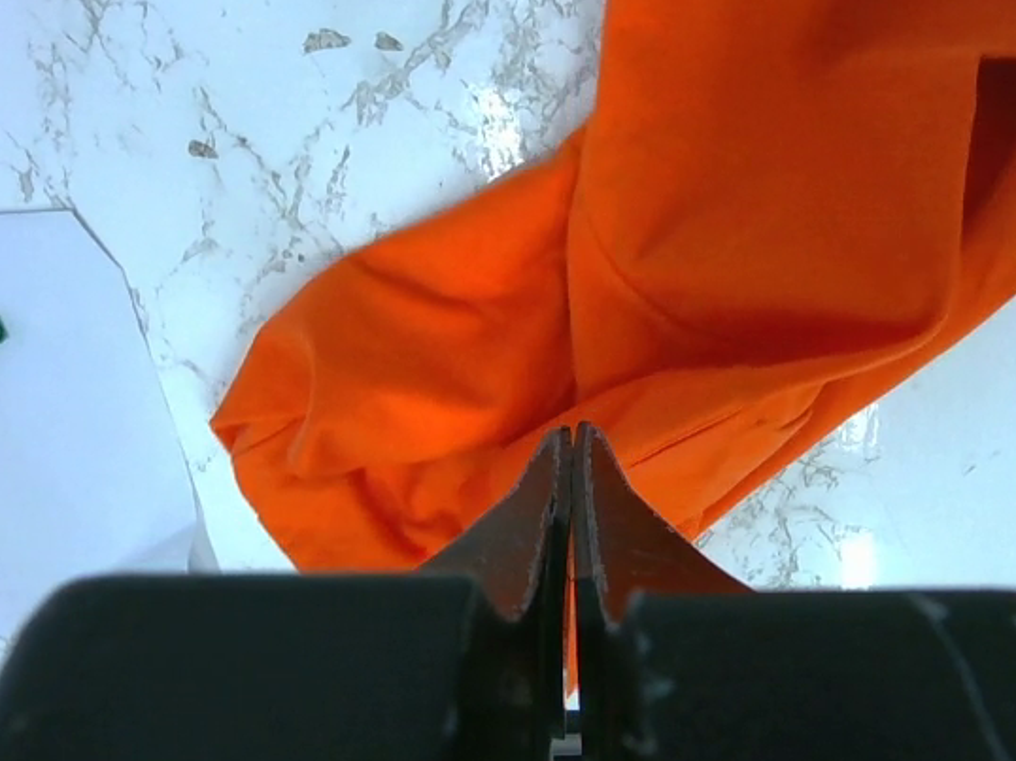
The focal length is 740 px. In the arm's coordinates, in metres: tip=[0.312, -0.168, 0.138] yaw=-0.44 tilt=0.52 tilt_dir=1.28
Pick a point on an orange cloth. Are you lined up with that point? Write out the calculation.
Orange cloth: at (865, 106)
Spot straight below the gripper: (604, 296)
Offset right in the image ≈ 0.079 m
Offset up in the image ≈ 0.060 m
Image right, in the arm's axes = (cos(yaw), sin(yaw)) = (cos(-0.44), sin(-0.44)) = (0.905, -0.426)
Image up, in the arm's axes = (-sin(yaw), cos(yaw)) = (0.426, 0.905)
Move = offset right · image right + offset up · image up = 0.079 · (0.905, -0.426) + 0.060 · (0.426, 0.905) = (0.097, 0.021) m
Goal = tip + move = (0.312, -0.168) + (0.097, 0.021) = (0.409, -0.147) m
Length of the move = √(0.097² + 0.021²) = 0.099 m
Lined up (within 0.02 m)? 0.099 ≥ 0.02, so no
